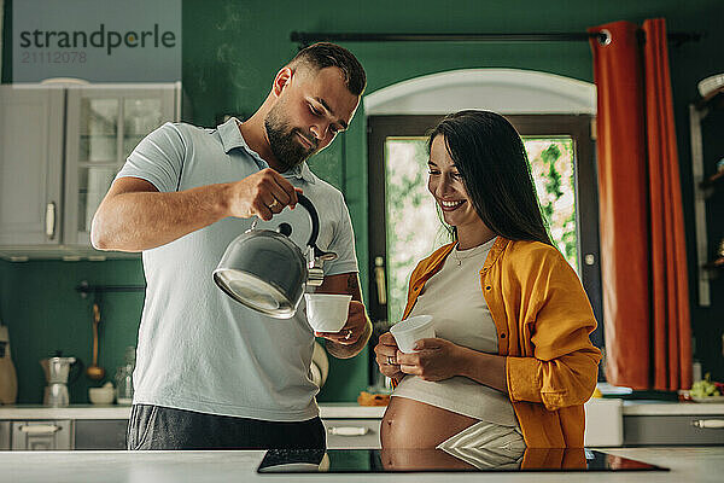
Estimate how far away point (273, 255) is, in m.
1.196
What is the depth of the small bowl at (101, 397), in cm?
322.3
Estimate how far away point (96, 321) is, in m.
3.420
